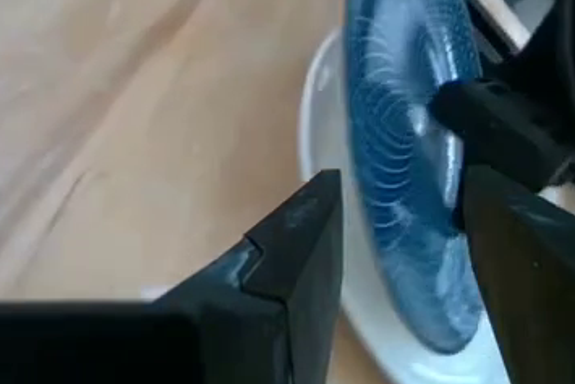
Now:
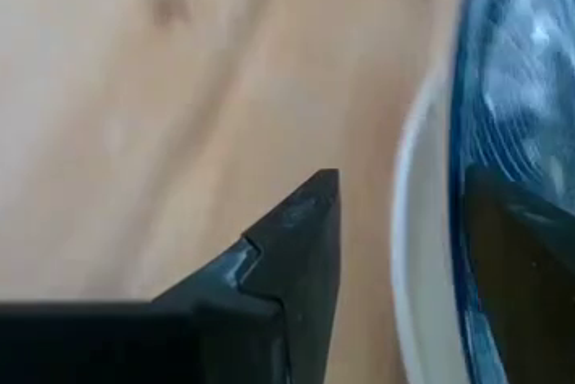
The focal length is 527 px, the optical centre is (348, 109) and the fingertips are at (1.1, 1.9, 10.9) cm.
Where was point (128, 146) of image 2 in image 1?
[120, 22]
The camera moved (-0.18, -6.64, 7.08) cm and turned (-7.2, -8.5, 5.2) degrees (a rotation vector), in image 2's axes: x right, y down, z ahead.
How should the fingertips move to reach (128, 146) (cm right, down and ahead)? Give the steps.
In image 1: (120, 22)
Lens distortion: small
Corrected for the turn = (120, 22) rotated by (7.2, 8.5, -5.2) degrees = (194, -24)
Disparity in y = -24 - 146 = -170 px
Pixels from centre = -24 - 109 = -133 px
Depth = (focal length * move down - pixels from centre * move ahead) / disparity = (527 * (-6.64) - (-133) * 7.08) / (-170) = (-3499.28 - (-941.64)) / (-170) = -2557.64 / (-170) = 15.0 cm
Right of the camera = (x - centre x) * depth / focal length = (128 - 348) * 15.0 / 527 = -6.3 cm
Down from the camera = (y - centre y) * depth / focal length = (146 - 109) * 15.0 / 527 = 1.1 cm
Offset = (right, down, depth) - fingertips = (-6.3, 1.1, 15.0) - (1.1, 1.9, 10.9) = (-7.4, -0.8, 4.1) cm
Would the fingertips close on that exact spot? no
